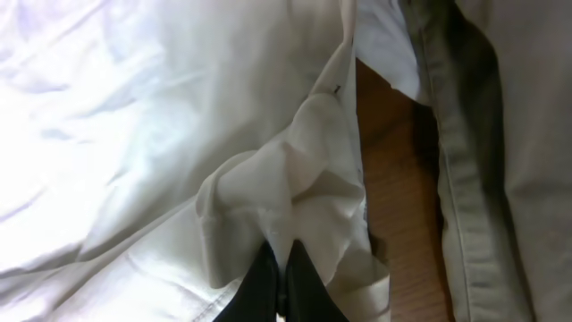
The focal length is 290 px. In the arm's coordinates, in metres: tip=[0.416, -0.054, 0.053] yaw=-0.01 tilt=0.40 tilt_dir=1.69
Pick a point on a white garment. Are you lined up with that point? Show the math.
White garment: at (177, 146)
Where the gripper would land: (289, 220)
Gap right in the picture ≈ -0.061 m
Gap up in the picture ≈ 0.039 m
Picture right, in the arm's axes = (cos(yaw), sin(yaw)) = (cos(-0.01), sin(-0.01)) = (1.000, -0.010)
Picture up, in the arm's axes = (-sin(yaw), cos(yaw)) = (0.010, 1.000)
Move = gap right · picture right + gap up · picture up = -0.061 · (1.000, -0.010) + 0.039 · (0.010, 1.000) = (-0.061, 0.040) m
New position = tip + move = (0.416, -0.054) + (-0.061, 0.040) = (0.355, -0.014) m
Distance to move = √((-0.061)² + 0.040²) = 0.073 m
Lined up (within 0.02 m)? 0.073 ≥ 0.02, so no
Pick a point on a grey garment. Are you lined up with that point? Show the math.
Grey garment: at (501, 102)
Where the gripper would land: (289, 220)
Gap right in the picture ≈ 0.071 m
Gap up in the picture ≈ 0.054 m
Picture right, in the arm's axes = (cos(yaw), sin(yaw)) = (cos(-0.01), sin(-0.01)) = (1.000, -0.010)
Picture up, in the arm's axes = (-sin(yaw), cos(yaw)) = (0.010, 1.000)
Move = gap right · picture right + gap up · picture up = 0.071 · (1.000, -0.010) + 0.054 · (0.010, 1.000) = (0.072, 0.053) m
New position = tip + move = (0.416, -0.054) + (0.072, 0.053) = (0.488, -0.001) m
Distance to move = √(0.072² + 0.053²) = 0.089 m
Lined up (within 0.02 m)? 0.089 ≥ 0.02, so no
